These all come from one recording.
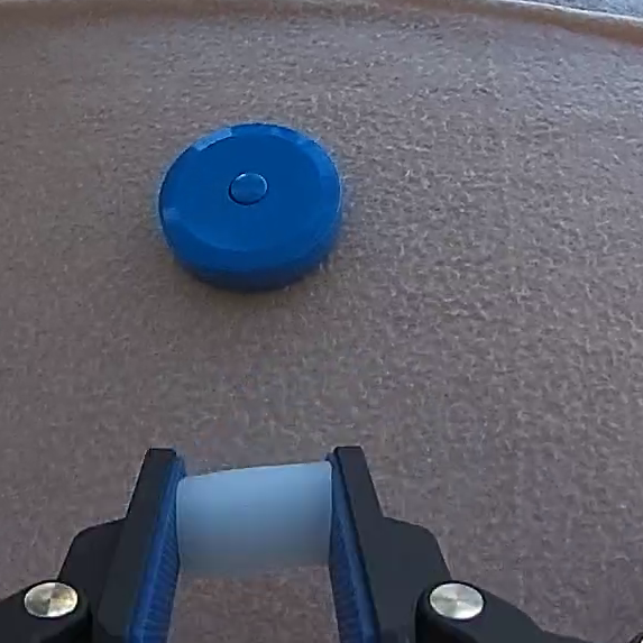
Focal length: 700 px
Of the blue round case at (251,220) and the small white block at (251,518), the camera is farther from the blue round case.
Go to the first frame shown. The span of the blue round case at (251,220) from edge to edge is 5 centimetres.
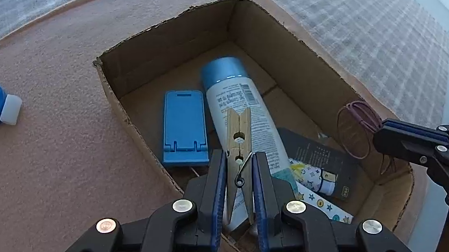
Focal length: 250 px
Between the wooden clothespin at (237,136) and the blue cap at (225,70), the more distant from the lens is the blue cap.
